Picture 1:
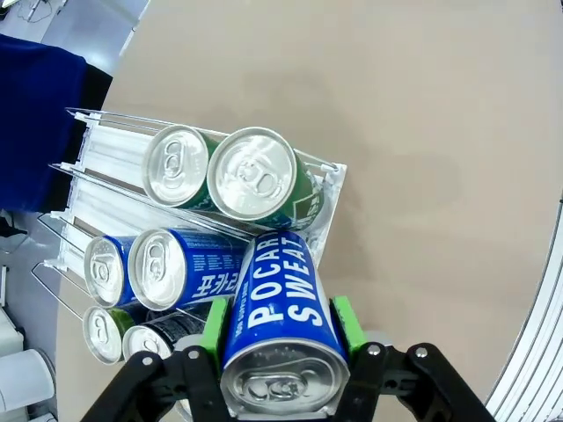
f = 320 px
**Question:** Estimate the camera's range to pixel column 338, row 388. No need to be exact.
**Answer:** Somewhere near 11 cm.

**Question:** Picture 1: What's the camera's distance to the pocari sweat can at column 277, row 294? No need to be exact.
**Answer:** Estimated at 13 cm.

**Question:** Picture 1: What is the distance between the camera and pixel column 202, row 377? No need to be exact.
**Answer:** Its depth is about 9 cm.

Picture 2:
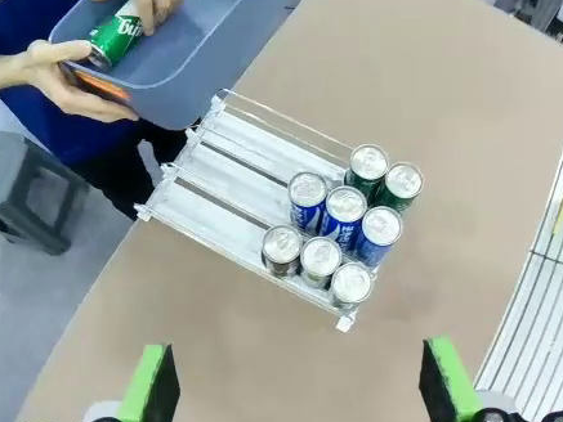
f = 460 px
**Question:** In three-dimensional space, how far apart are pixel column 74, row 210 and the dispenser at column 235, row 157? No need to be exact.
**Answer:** ~123 cm

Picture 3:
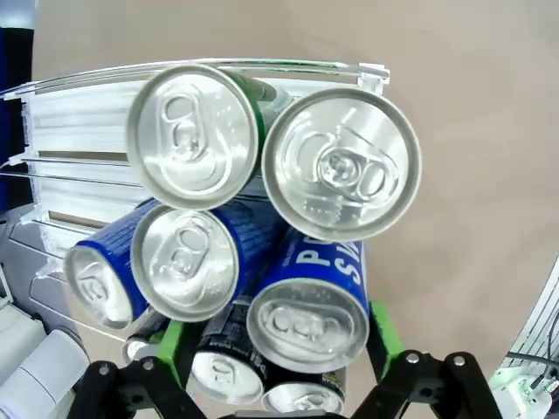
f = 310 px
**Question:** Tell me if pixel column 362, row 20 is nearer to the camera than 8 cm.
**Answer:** No.

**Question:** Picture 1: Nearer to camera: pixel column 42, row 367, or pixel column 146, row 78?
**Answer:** Pixel column 146, row 78 is nearer the lens.

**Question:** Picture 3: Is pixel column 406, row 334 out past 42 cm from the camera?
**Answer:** No.

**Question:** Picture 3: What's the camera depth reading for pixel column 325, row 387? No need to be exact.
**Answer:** Its depth is about 16 cm.

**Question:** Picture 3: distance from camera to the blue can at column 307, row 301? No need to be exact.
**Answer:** Somewhere near 13 cm.

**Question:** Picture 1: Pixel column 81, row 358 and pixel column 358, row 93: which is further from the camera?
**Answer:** That would be pixel column 81, row 358.

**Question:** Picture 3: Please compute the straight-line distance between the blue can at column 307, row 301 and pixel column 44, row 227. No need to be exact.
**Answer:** Around 36 cm, point to point.

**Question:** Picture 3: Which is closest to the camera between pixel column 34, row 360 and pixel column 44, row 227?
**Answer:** It's pixel column 44, row 227.

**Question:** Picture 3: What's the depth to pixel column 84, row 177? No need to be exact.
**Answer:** It's roughly 28 cm from the lens.

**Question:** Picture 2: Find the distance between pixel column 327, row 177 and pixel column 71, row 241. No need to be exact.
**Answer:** My estimate is 132 cm.

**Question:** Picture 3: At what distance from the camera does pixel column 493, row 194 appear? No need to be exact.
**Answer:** Looks like 23 cm.

